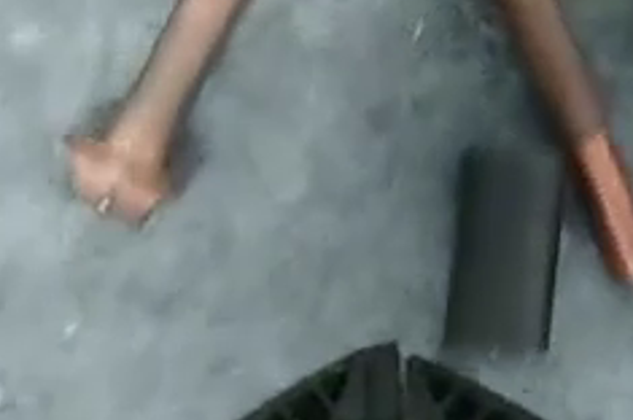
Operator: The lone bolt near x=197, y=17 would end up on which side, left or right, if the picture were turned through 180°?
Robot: right
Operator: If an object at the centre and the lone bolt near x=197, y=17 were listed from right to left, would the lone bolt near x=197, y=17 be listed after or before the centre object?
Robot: after
